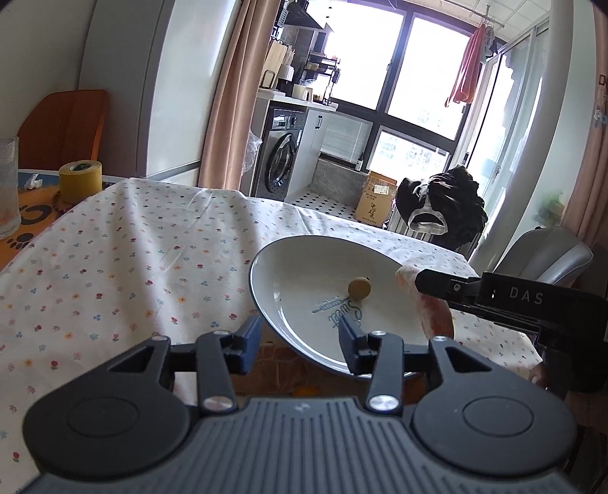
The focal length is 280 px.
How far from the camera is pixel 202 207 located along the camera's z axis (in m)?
0.41

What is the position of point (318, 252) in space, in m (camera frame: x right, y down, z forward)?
(0.021, -0.002, 0.332)

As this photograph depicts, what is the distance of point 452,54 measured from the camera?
6.067 feet

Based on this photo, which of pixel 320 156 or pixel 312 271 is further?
pixel 320 156

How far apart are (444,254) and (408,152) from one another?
2358mm

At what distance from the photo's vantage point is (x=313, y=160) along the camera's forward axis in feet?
8.33

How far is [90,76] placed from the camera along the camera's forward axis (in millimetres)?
702

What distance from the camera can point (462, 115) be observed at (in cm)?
204.2

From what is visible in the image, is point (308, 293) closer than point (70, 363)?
No

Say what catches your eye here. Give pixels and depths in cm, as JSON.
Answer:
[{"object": "tilted white plate", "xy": [304, 266], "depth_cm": 31.5}, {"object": "floral table", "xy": [133, 247], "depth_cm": 26.8}]

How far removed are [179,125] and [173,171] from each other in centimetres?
17.5

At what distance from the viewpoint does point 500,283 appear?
123mm

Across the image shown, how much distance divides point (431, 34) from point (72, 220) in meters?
2.97

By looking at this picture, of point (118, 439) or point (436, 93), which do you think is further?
point (436, 93)

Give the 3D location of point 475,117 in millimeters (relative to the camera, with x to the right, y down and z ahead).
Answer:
(1479, -1156, 1860)

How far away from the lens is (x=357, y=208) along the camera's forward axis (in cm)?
245.1

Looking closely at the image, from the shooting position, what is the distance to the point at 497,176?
1.24m

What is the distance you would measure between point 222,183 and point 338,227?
861 millimetres
